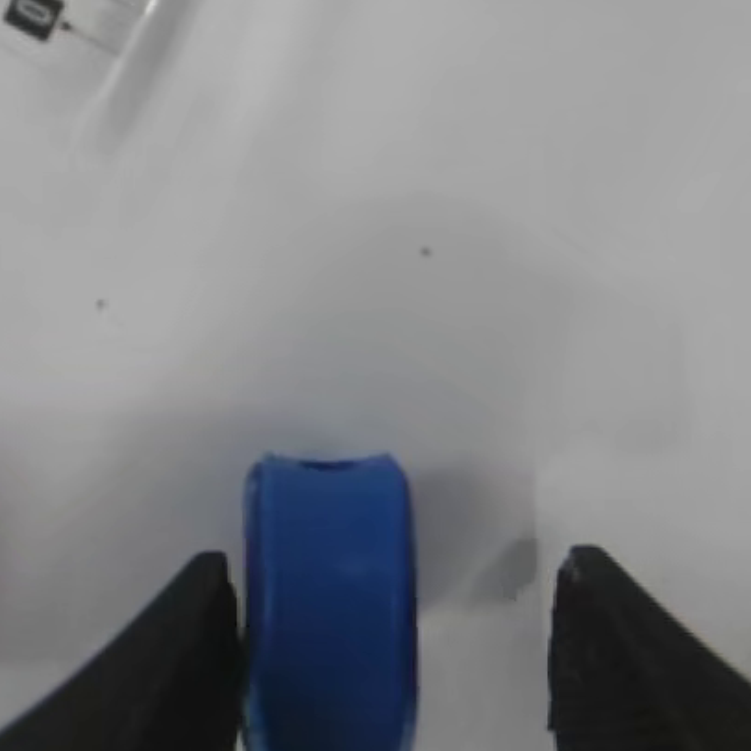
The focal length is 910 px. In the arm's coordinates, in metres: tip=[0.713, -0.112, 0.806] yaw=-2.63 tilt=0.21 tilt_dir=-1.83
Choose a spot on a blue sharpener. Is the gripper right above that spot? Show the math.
Blue sharpener: pixel (330, 526)
Spot straight below the gripper: (392, 575)
Error right in the image: about -0.009 m
Error up in the image: about 0.013 m
Image right, in the arm's axes = (cos(yaw), sin(yaw)) = (cos(-2.63), sin(-2.63)) = (-0.872, -0.490)
Image up, in the arm's axes = (-sin(yaw), cos(yaw)) = (0.490, -0.872)
Move = error right * image right + error up * image up = -0.009 * (-0.872, -0.490) + 0.013 * (0.490, -0.872) = (0.014, -0.007) m
Target = tip + move = (0.713, -0.112) + (0.014, -0.007) = (0.727, -0.119) m
Length of the move = sqrt(0.014^2 + (-0.007)^2) = 0.016 m
Lined up (within 0.02 m)? 0.016 < 0.02, so yes
